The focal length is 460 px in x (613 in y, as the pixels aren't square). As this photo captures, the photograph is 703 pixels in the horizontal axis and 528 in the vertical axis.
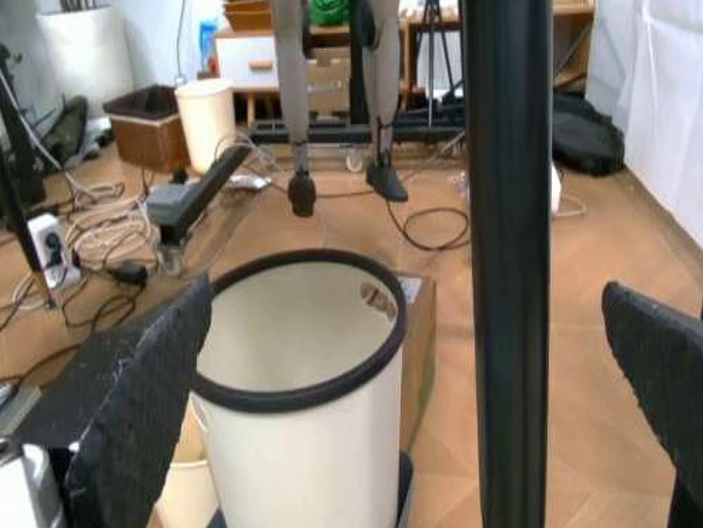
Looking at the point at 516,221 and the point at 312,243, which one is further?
the point at 312,243

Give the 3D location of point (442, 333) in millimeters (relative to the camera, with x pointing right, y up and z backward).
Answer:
(234, -133, -1178)

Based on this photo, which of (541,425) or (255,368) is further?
(255,368)

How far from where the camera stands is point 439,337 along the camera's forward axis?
1.166 meters

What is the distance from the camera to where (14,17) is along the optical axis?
2.847 meters

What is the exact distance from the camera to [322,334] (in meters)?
0.575

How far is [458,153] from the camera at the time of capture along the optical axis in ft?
6.846

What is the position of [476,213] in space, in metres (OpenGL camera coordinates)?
(0.077, 0.023, -0.284)

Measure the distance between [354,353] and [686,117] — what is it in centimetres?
125.3

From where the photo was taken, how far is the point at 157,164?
7.107 ft

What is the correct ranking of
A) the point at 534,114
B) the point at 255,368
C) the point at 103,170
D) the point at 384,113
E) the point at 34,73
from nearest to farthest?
the point at 534,114 → the point at 255,368 → the point at 384,113 → the point at 103,170 → the point at 34,73

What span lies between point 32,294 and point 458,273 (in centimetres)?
132.0

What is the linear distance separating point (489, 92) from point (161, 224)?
1.330 m

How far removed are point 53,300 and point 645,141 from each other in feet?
6.307

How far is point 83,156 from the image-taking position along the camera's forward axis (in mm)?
2392

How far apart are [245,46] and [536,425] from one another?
2.286 meters

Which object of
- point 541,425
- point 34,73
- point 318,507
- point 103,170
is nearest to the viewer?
point 541,425

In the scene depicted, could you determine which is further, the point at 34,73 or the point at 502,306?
the point at 34,73

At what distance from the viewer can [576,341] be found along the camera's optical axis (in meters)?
1.104

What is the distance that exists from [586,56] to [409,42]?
32.43 inches

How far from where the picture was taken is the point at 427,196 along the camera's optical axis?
1.814 metres

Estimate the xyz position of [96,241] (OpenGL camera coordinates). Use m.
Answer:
(-0.926, 0.059, -1.683)

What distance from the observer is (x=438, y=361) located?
1.098 metres
